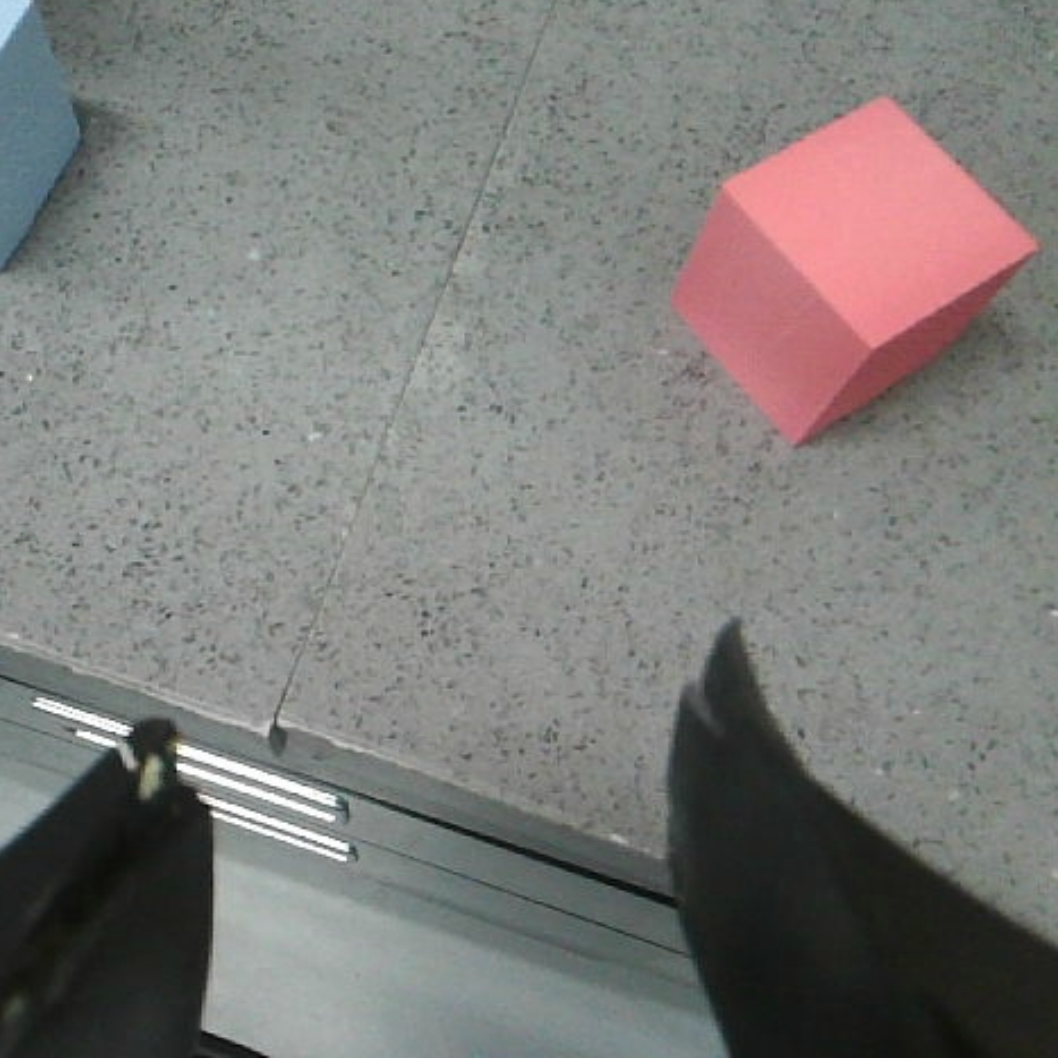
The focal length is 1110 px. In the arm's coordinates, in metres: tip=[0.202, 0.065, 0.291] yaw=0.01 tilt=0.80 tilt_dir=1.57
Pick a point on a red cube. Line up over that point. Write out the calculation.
Red cube: pixel (852, 252)
Spot straight below the gripper: (427, 990)
Error right in the image: about 0.116 m
Error up in the image: about 0.160 m
Image right, in the arm's axes = (cos(yaw), sin(yaw)) = (cos(0.01), sin(0.01)) = (1.000, 0.010)
Image up, in the arm's axes = (-sin(yaw), cos(yaw)) = (-0.010, 1.000)
Move = error right * image right + error up * image up = 0.116 * (1.000, 0.010) + 0.160 * (-0.010, 1.000) = (0.114, 0.161) m
New position = tip + move = (0.202, 0.065) + (0.114, 0.161) = (0.316, 0.226) m
Length of the move = sqrt(0.114^2 + 0.161^2) = 0.197 m
Lined up already (within 0.02 m)? 0.197 >= 0.02, so no
